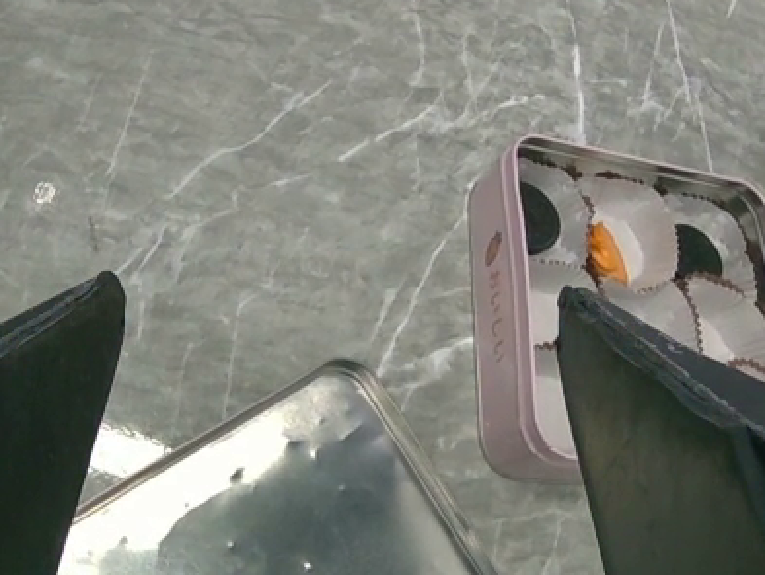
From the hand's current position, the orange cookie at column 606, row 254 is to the right.
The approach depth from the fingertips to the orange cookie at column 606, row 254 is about 18.6 cm.
